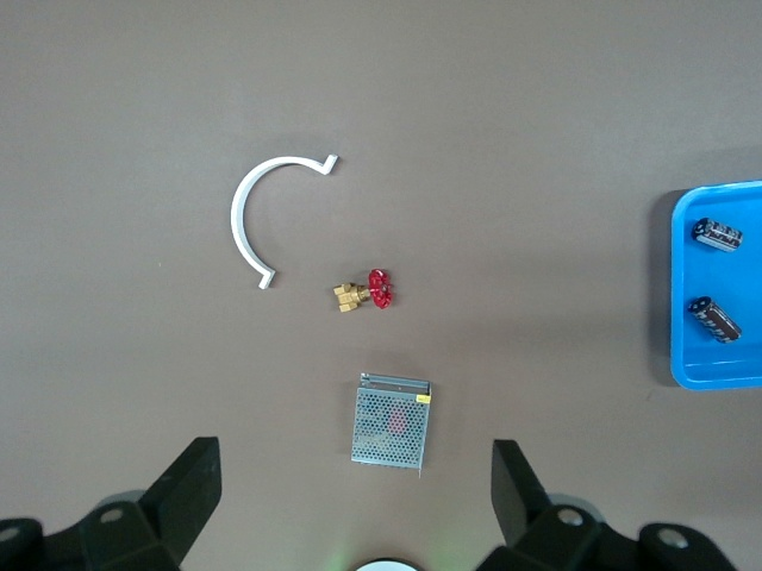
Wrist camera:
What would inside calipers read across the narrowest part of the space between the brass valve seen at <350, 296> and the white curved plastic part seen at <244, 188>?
7.9 cm.

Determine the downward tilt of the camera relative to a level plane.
80 deg.

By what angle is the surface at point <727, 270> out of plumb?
90 deg.

